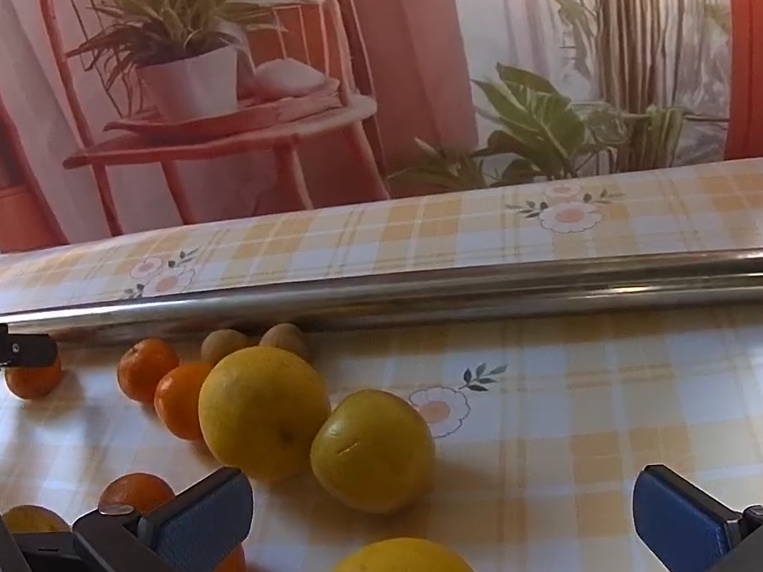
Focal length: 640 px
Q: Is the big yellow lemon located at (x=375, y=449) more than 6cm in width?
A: No.
